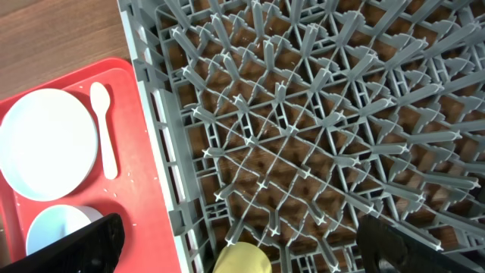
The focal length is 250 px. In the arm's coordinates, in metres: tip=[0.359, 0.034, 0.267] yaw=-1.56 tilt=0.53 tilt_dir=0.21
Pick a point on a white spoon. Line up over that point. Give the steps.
White spoon: pixel (100, 95)
Going straight down, the gripper lands at: (262, 176)
Error right in the image ≈ -0.265 m
Error up in the image ≈ 0.126 m
Image right, in the arm's axes = (cos(yaw), sin(yaw)) = (cos(-1.56), sin(-1.56)) = (0.011, -1.000)
Image up, in the arm's axes = (-sin(yaw), cos(yaw)) = (1.000, 0.011)
Move = error right × image right + error up × image up = -0.265 × (0.011, -1.000) + 0.126 × (1.000, 0.011) = (0.123, 0.266) m
Target = tip + move = (0.359, 0.034) + (0.123, 0.266) = (0.482, 0.300) m
Distance to move = √(0.123² + 0.266²) = 0.293 m
Already lined up (within 0.02 m)? 0.293 ≥ 0.02, so no
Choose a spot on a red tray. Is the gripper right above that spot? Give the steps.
Red tray: pixel (132, 199)
Going straight down, the gripper lands at: (262, 176)
Error right in the image ≈ -0.207 m
Error up in the image ≈ -0.042 m
Image right, in the arm's axes = (cos(yaw), sin(yaw)) = (cos(-1.56), sin(-1.56)) = (0.011, -1.000)
Image up, in the arm's axes = (-sin(yaw), cos(yaw)) = (1.000, 0.011)
Move = error right × image right + error up × image up = -0.207 × (0.011, -1.000) + (-0.042) × (1.000, 0.011) = (-0.044, 0.207) m
Target = tip + move = (0.359, 0.034) + (-0.044, 0.207) = (0.315, 0.241) m
Distance to move = √((-0.044)² + 0.207²) = 0.212 m
Lined up (within 0.02 m)? 0.212 ≥ 0.02, so no
